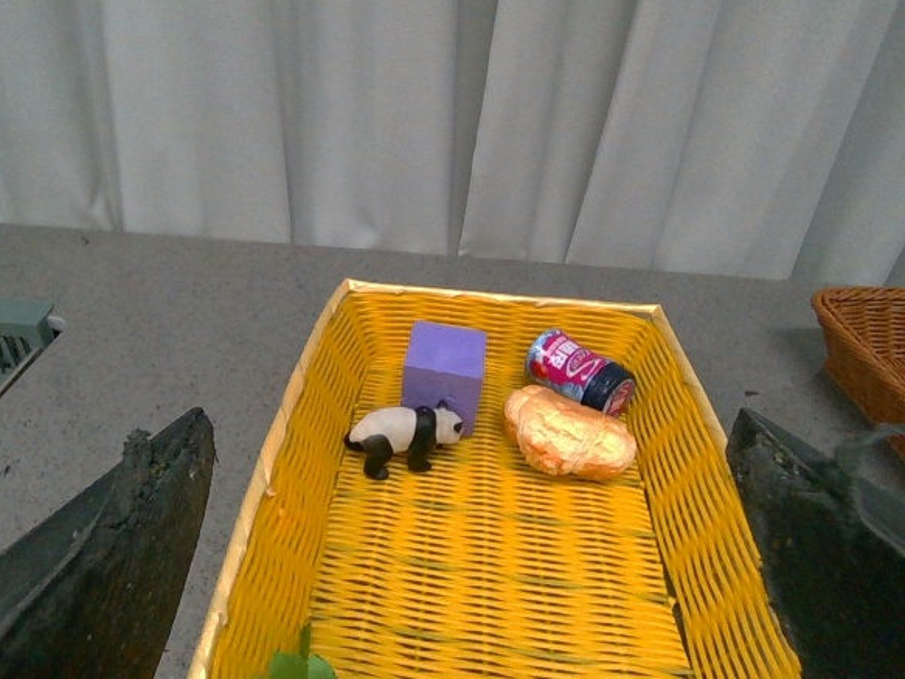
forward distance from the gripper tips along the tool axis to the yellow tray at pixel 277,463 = 7.8 in
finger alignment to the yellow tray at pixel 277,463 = left 3.5 in, down 7.7 in
